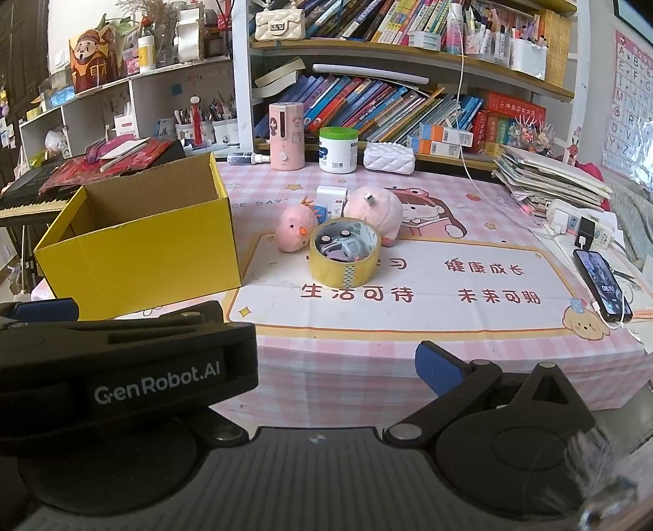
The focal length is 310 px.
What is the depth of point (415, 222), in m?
0.504
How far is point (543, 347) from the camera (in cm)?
28.1
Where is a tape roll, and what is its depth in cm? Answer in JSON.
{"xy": [332, 273], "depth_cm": 35.5}
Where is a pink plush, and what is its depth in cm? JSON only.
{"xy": [382, 210], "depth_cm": 39.8}
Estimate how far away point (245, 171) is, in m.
0.715
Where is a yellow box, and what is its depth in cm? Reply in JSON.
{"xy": [143, 240], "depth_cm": 28.1}
